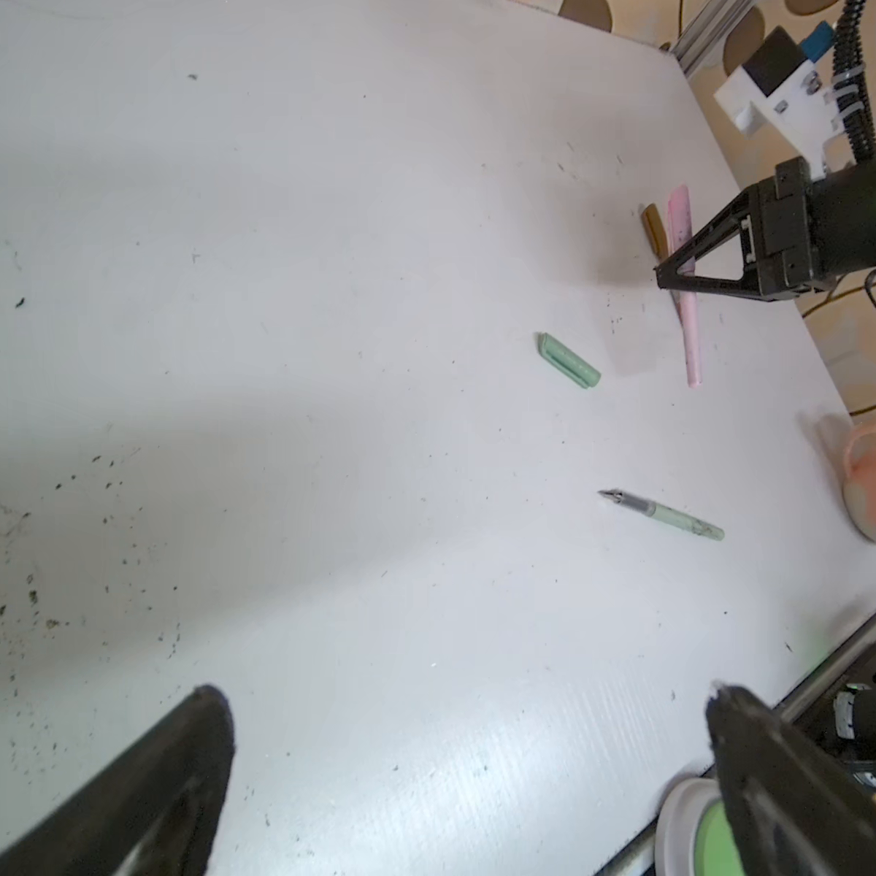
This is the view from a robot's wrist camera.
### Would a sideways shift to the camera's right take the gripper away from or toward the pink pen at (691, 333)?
toward

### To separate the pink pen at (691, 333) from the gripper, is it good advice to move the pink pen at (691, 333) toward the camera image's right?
yes

